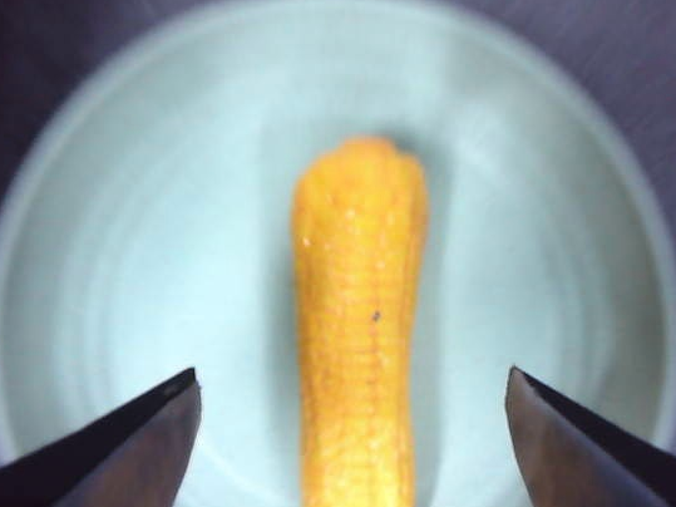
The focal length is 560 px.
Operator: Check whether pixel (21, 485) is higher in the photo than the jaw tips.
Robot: no
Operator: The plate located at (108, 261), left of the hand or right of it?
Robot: left
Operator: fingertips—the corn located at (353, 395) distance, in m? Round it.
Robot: roughly 0.02 metres
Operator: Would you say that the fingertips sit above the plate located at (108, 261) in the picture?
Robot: no
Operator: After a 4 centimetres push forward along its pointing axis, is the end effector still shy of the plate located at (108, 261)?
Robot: yes
